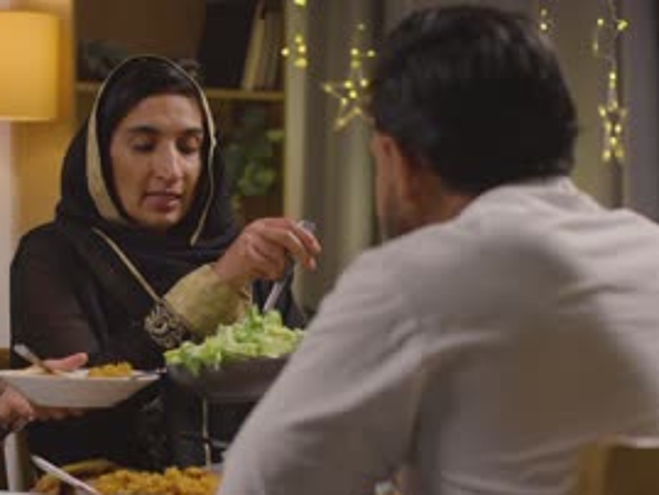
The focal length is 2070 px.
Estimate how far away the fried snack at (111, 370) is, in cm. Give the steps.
Endpoints: (87, 372), (134, 370)
True size ≈ 7.0 cm
Apparent size = √((134 − 87)² + (372 − 370)²) = 47 px
Distance = focal length × true size ÷ apparent size = 2070 × 7.0 ÷ 47 = 308.3 cm
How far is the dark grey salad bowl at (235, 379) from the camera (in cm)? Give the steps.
Endpoints: (167, 372), (287, 362)
True size ≈ 16.9 cm
Apparent size = √((287 − 167)² + (372 − 362)²) = 120 px
Distance = focal length × true size ÷ apparent size = 2070 × 16.9 ÷ 120 = 291.5 cm
